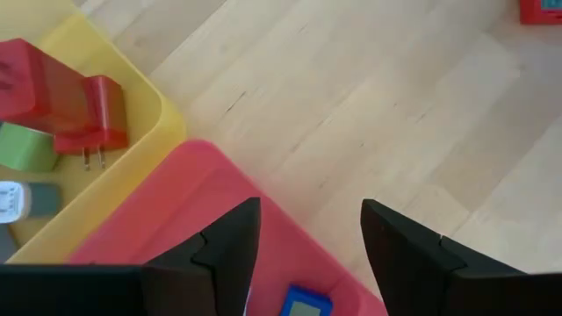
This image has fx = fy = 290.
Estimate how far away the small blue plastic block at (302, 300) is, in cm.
21.9
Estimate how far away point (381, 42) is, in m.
0.25
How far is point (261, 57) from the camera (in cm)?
25.1
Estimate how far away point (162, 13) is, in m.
0.26
